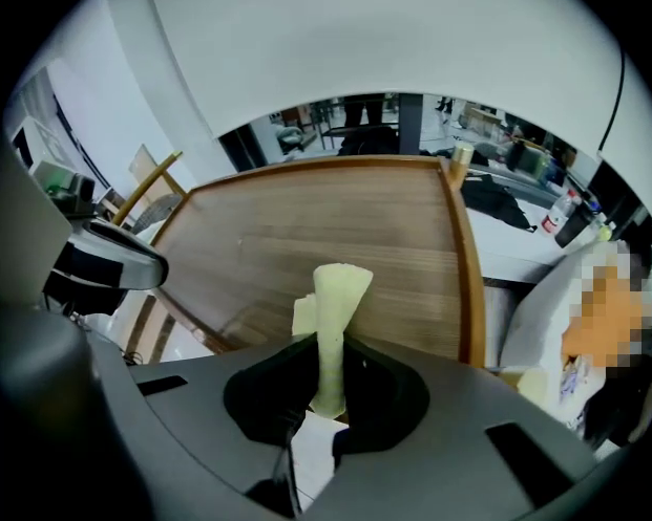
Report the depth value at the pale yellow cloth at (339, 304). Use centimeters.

10.1 cm.

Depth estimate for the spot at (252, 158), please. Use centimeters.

86.4 cm.

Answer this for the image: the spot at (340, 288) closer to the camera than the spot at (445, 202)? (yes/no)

Yes.

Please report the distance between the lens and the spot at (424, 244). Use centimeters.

13.0 cm.

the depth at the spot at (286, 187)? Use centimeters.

24.1 cm.

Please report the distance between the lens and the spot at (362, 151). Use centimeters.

52.5 cm.

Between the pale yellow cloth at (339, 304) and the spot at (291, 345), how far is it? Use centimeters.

3.9 cm.

